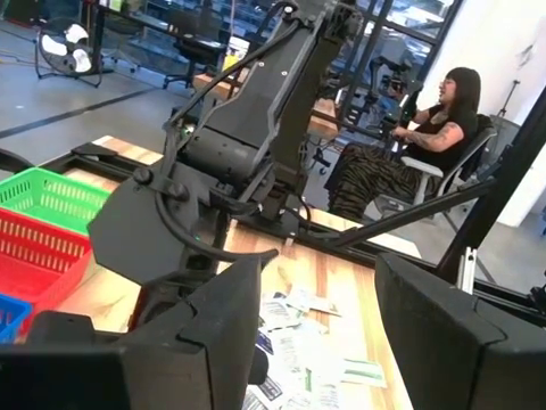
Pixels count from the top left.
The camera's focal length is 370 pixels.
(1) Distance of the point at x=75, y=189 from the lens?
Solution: 0.540 meters
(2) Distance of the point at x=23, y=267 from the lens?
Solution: 0.435 meters
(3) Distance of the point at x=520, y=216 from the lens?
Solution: 3.773 meters
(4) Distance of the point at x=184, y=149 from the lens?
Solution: 0.297 meters
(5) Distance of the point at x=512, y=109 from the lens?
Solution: 3.851 meters
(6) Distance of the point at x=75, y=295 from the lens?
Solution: 0.427 meters
